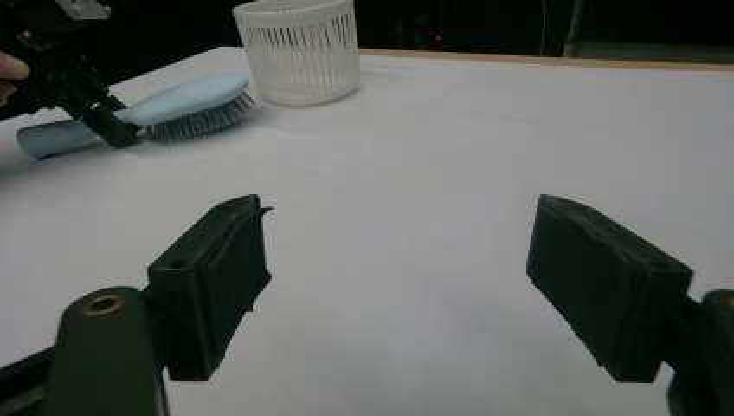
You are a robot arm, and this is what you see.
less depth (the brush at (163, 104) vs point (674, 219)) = point (674, 219)
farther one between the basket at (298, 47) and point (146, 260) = basket at (298, 47)
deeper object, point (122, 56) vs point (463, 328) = point (122, 56)
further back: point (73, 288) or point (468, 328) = point (73, 288)
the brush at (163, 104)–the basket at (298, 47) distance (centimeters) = 13.6
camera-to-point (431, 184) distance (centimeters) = 25.4
